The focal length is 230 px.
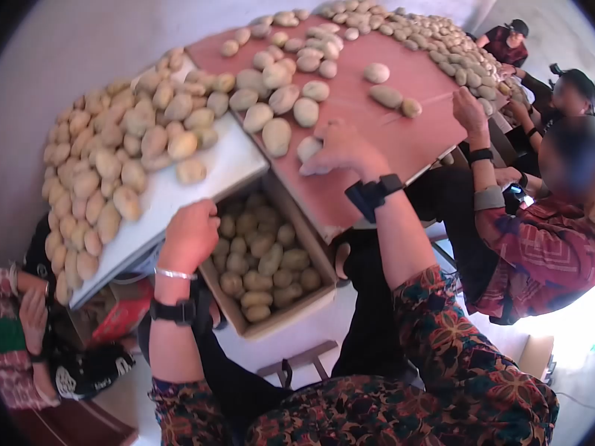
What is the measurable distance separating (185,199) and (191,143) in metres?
0.107

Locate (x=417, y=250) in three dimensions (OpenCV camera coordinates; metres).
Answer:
(0.156, 0.036, 0.269)

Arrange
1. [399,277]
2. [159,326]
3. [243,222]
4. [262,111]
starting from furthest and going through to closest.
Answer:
1. [243,222]
2. [262,111]
3. [399,277]
4. [159,326]

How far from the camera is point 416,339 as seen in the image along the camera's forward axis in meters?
0.227

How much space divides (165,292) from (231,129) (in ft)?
1.162

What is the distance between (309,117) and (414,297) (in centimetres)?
37.6

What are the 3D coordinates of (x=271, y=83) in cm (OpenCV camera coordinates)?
(-5.6, -28.6, 40.1)

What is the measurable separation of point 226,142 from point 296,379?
68.5cm

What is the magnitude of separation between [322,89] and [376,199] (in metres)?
0.312

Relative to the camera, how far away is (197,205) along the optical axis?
0.304m

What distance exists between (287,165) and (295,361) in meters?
0.628

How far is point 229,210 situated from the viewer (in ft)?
2.330

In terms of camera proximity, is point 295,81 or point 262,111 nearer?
point 262,111

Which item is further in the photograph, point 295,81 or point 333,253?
point 333,253

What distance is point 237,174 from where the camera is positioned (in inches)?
16.34

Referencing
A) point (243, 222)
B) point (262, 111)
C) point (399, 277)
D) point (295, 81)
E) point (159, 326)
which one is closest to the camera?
point (159, 326)

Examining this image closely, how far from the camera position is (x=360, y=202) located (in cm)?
34.6

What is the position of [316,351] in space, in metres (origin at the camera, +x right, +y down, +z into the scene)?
(0.061, 0.438, 0.688)

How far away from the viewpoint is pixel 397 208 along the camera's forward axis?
282 millimetres

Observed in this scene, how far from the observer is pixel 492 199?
343mm

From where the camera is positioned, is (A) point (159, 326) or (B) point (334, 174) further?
(B) point (334, 174)

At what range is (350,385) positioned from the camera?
25.3 cm

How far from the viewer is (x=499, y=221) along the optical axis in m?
0.327
